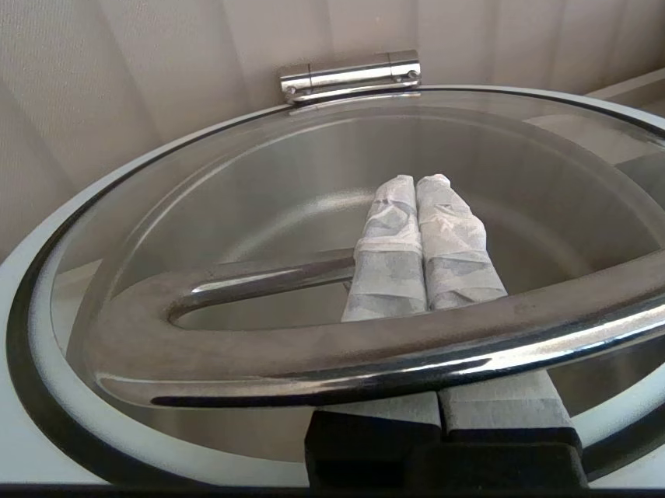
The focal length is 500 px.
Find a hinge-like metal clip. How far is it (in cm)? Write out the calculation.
Pixel: (387, 71)
Opposite edges: (280, 86), (420, 67)
Apparent size = sqrt((420 - 280)**2 + (86 - 67)**2) = 141 px
Physical size ~ 12.2 cm
Depth = focal length * physical size / apparent size = 500 * 12.2 / 141 = 43.3 cm
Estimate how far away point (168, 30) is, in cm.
37.4
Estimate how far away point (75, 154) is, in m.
0.40
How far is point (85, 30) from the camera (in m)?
0.35
